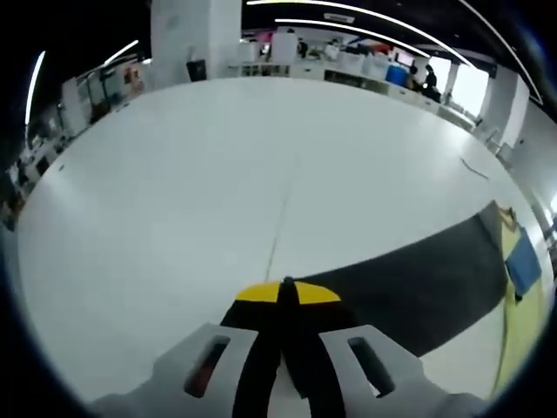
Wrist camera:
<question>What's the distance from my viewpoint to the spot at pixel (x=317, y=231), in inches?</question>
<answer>6.2 in</answer>
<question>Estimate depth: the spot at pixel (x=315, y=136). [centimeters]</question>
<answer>28.1 cm</answer>
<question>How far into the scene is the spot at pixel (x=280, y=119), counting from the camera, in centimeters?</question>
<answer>32.6 cm</answer>
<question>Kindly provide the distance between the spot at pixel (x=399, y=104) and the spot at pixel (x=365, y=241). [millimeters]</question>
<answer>781 mm</answer>
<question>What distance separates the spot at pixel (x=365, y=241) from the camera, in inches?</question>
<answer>5.9 in</answer>
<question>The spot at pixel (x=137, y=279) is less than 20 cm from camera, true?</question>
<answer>yes</answer>
